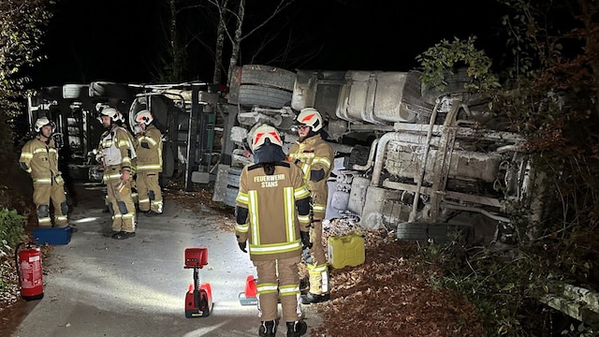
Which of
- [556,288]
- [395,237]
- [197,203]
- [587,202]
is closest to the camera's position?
[556,288]

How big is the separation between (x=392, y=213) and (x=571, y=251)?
3393mm

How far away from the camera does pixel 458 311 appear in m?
4.96

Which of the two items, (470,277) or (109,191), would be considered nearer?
(470,277)

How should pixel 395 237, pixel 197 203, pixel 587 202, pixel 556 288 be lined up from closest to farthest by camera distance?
pixel 556 288, pixel 587 202, pixel 395 237, pixel 197 203

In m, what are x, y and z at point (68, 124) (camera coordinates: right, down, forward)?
(-6.88, -1.30, 15.56)

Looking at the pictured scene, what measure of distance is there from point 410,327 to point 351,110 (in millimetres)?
4639

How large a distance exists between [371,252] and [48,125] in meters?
5.24

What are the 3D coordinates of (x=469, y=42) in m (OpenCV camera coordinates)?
(2.14, -1.58, 6.45)

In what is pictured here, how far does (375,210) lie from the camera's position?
823 centimetres

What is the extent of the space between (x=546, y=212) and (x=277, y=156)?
331 cm

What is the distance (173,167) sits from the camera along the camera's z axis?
12.8 meters

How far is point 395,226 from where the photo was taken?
8014 mm

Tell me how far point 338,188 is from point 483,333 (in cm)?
473

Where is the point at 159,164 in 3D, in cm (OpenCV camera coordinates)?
(-260, -8, 965)

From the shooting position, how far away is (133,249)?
7.77m

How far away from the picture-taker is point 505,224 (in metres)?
6.58

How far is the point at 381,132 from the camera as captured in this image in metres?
9.00

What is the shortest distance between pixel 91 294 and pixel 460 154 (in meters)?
5.16

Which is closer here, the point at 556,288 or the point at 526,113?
the point at 556,288

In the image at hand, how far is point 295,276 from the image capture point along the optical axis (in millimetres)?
4956

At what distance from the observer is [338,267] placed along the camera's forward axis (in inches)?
259
